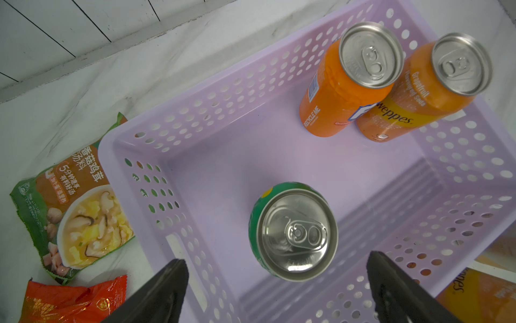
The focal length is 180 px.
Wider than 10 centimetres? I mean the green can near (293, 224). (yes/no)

No

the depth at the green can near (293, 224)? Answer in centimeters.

The depth of the green can near (293, 224) is 12.6 centimetres.

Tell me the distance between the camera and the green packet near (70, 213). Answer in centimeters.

The green packet near (70, 213) has a depth from the camera of 19.7 centimetres.

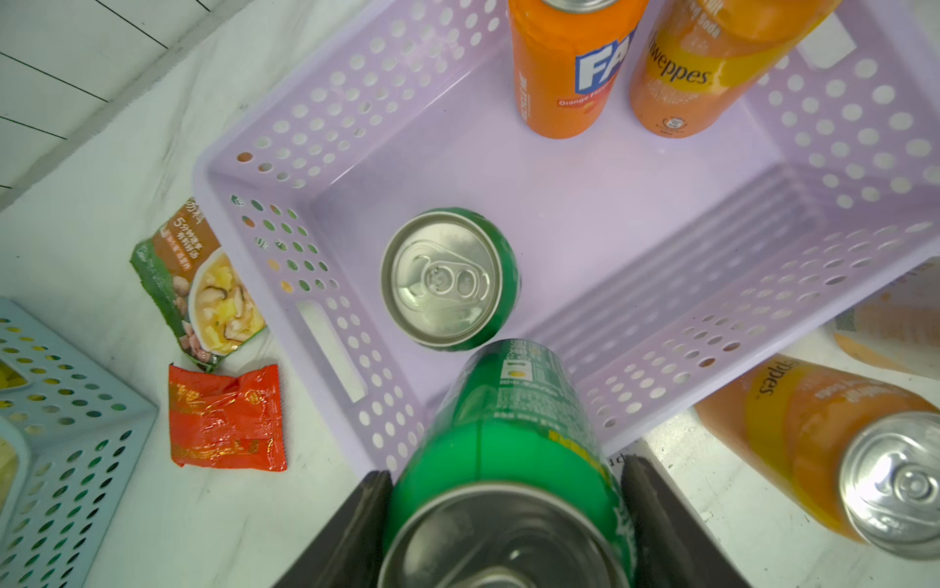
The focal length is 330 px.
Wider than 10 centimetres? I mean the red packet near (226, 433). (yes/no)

No

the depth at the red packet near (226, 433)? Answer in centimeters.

The depth of the red packet near (226, 433) is 26.6 centimetres.

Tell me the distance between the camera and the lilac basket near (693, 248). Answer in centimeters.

The lilac basket near (693, 248) has a depth from the camera of 22.8 centimetres.

